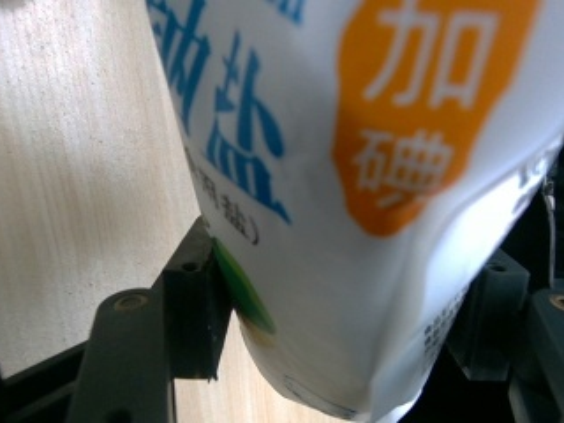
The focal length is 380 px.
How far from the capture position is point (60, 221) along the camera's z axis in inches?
5.44

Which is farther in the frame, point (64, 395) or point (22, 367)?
point (22, 367)

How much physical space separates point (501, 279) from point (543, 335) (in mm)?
13

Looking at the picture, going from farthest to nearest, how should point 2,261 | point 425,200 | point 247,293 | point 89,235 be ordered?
point 89,235
point 2,261
point 247,293
point 425,200

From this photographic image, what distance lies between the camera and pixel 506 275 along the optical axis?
0.072 m

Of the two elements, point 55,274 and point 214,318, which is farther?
point 55,274

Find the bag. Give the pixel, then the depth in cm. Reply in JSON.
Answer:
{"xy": [378, 177], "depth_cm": 4.5}

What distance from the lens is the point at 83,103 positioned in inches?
5.65

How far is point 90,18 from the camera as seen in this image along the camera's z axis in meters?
0.145

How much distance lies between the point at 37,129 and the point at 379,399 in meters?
0.134

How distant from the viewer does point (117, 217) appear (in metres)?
0.155

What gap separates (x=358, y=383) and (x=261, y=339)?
0.021 meters

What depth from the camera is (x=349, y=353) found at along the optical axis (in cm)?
6.8

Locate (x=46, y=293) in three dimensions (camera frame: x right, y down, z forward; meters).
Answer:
(-0.082, 0.029, 0.135)

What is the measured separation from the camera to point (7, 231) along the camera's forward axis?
0.125 meters

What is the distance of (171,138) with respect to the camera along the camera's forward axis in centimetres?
17.5

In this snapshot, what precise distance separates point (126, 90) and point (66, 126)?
29 millimetres

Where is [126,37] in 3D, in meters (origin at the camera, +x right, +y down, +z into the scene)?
(-0.063, -0.070, 0.156)
